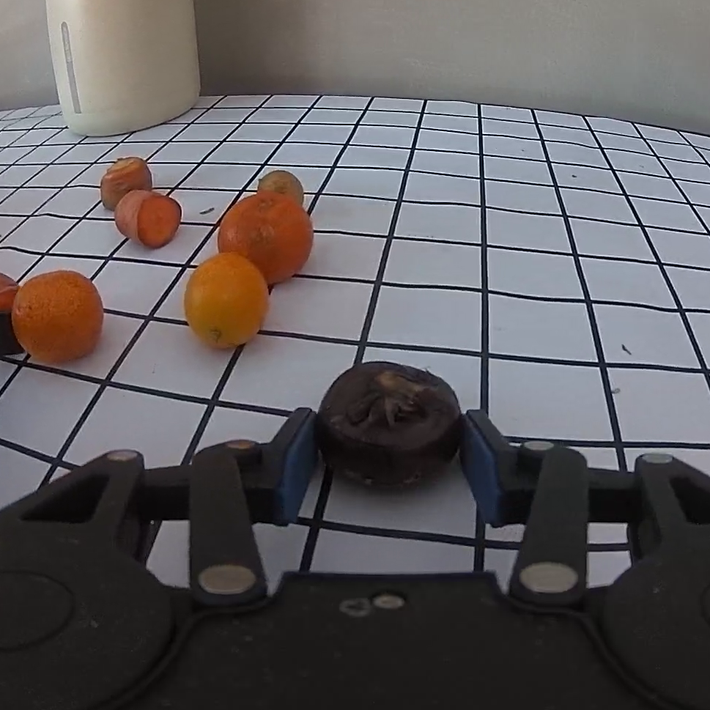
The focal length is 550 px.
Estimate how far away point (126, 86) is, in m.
0.393
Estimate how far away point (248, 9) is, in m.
0.475
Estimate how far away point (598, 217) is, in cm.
30.9
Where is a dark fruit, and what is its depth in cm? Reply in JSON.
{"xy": [388, 423], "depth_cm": 13.5}
